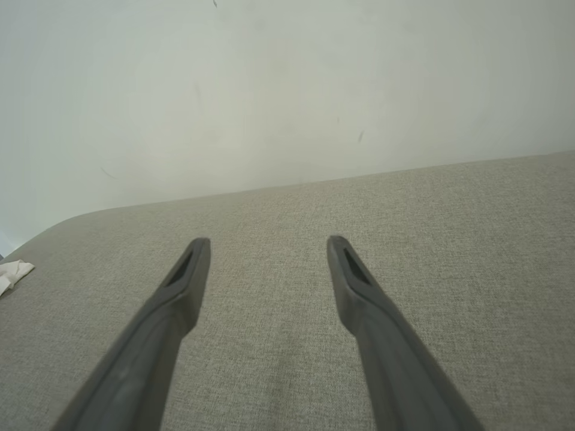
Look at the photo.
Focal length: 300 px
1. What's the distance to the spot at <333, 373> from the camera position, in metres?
I'd estimate 0.157m.
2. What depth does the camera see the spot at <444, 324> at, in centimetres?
16.4cm or so.
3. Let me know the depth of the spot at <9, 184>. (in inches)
I'd say 29.8in.
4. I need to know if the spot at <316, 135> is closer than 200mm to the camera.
No
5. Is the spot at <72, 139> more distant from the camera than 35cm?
Yes
